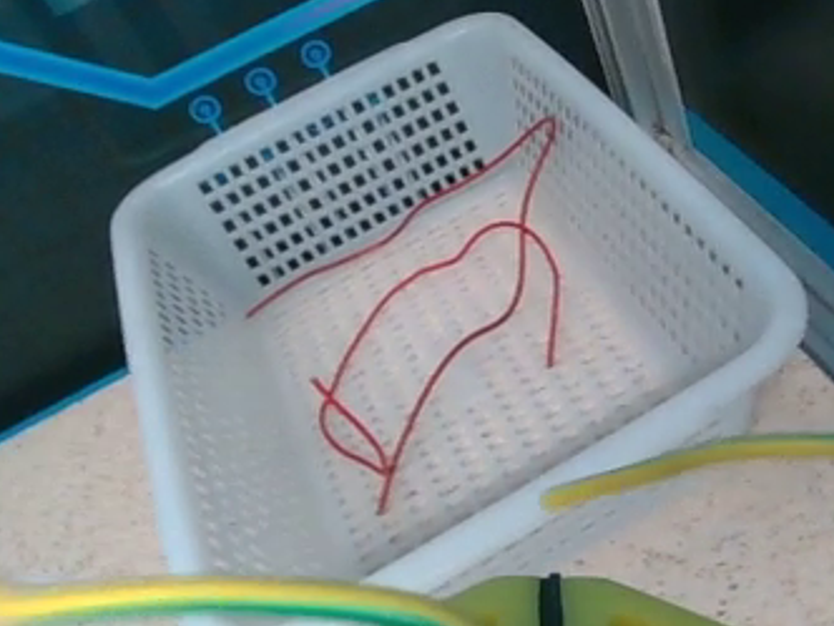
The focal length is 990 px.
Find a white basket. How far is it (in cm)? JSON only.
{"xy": [682, 310], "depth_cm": 46.9}
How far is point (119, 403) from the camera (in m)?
0.609
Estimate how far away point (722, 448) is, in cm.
42.4
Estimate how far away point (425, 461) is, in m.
0.498
